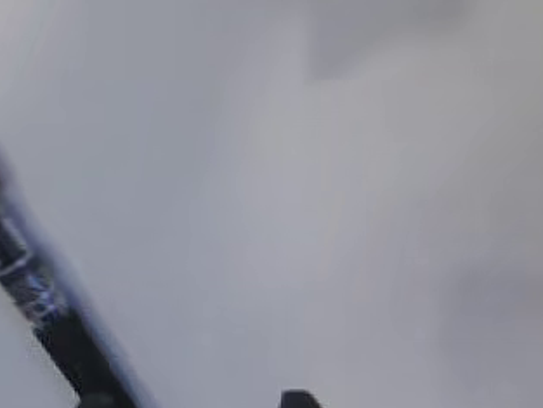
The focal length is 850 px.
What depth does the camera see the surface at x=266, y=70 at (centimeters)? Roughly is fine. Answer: 20cm
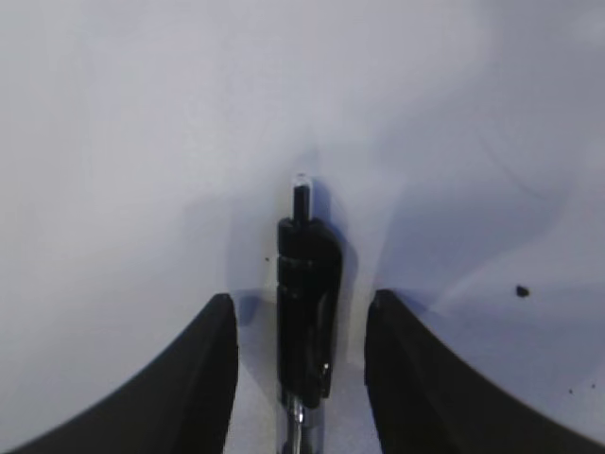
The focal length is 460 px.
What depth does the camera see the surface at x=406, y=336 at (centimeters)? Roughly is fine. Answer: 9cm
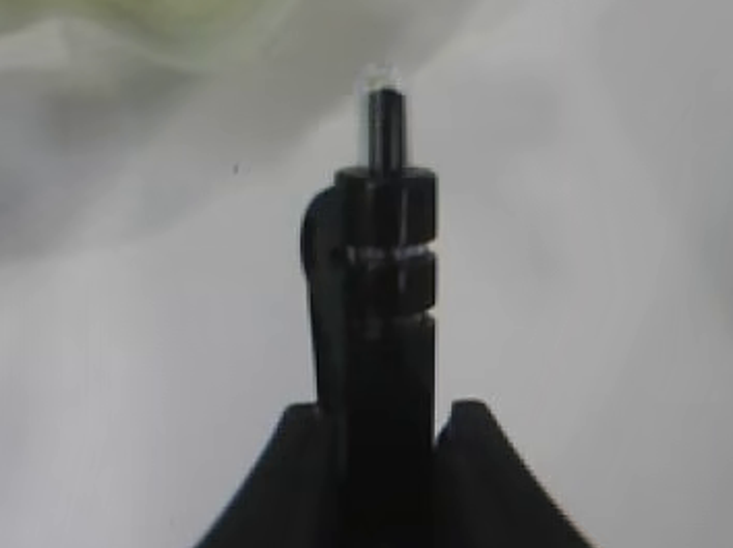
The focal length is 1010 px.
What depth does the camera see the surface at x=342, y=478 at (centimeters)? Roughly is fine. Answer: 11cm
